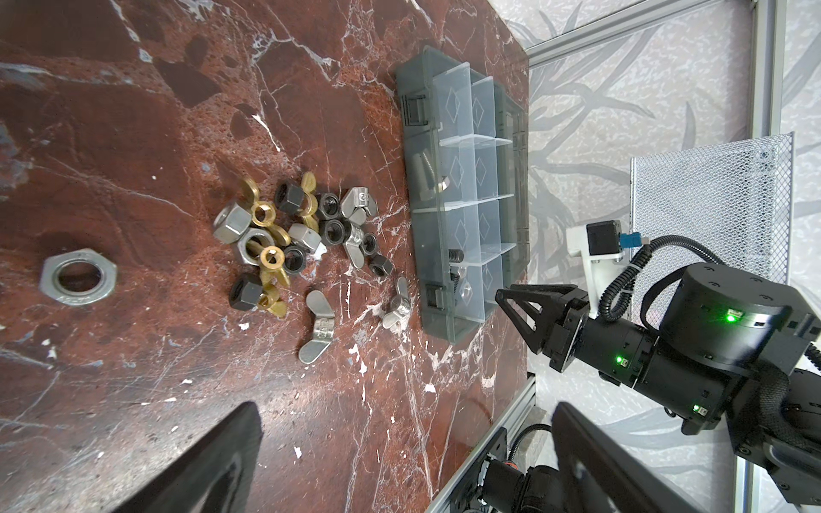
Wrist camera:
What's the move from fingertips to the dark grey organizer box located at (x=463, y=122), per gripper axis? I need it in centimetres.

Right by 6.5 centimeters; up by 6.7 centimeters; forward by 30.3 centimeters

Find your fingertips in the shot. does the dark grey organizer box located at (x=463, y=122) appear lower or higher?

Higher

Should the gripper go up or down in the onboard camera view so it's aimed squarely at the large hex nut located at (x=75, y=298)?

Up

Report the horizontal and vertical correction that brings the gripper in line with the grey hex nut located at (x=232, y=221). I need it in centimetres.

Left by 10.6 centimeters; up by 2.7 centimeters

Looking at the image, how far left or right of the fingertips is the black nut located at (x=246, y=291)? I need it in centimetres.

Left by 10.3 centimeters

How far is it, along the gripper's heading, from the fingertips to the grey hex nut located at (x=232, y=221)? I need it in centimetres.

10.2 centimeters

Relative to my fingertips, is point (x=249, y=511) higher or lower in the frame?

Lower

